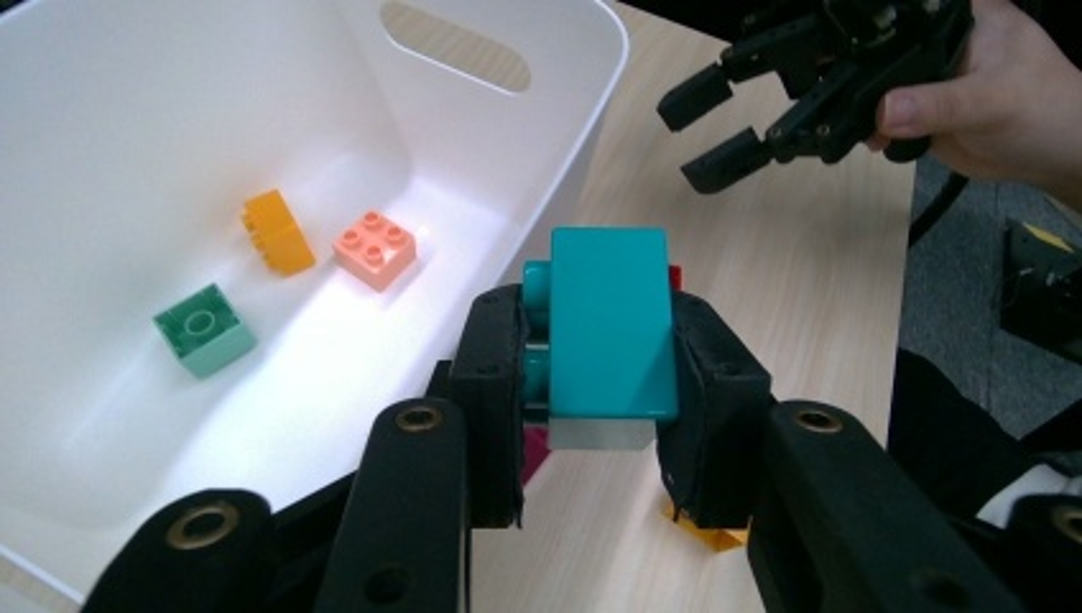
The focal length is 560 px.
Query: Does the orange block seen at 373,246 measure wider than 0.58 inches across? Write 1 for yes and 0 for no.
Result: 1
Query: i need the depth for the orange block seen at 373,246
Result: 11.5 inches
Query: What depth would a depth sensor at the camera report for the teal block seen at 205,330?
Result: 10.2 inches
